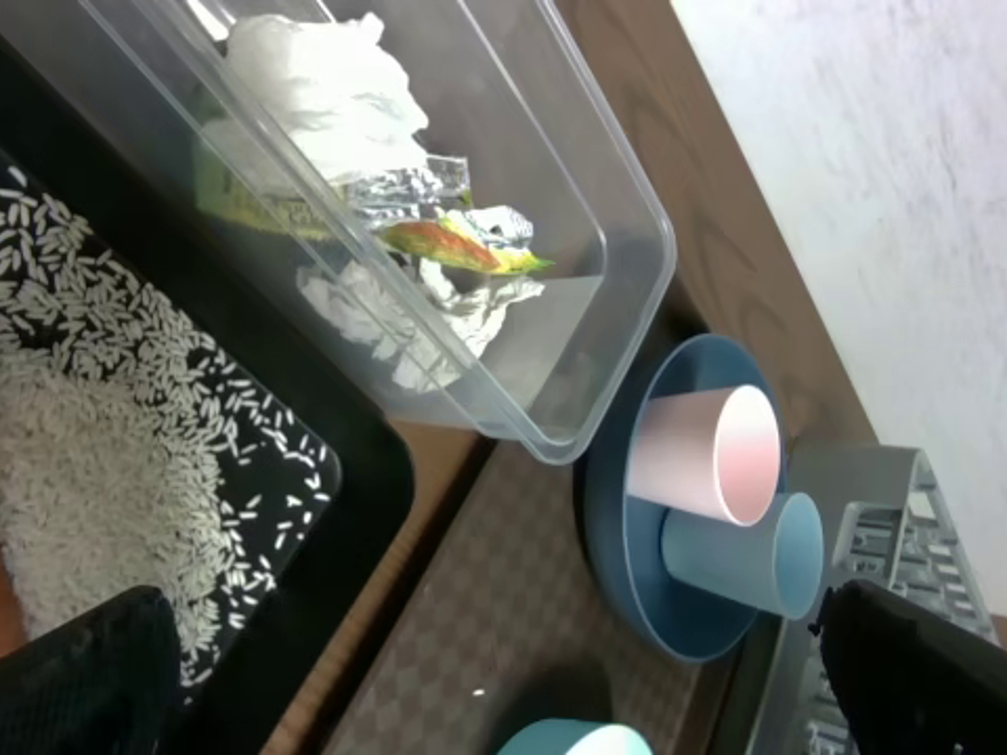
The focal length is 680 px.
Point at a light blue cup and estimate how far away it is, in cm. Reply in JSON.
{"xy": [756, 565], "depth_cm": 39.7}
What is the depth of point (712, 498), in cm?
35.5
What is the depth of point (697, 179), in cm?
51.8
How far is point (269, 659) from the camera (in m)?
0.26
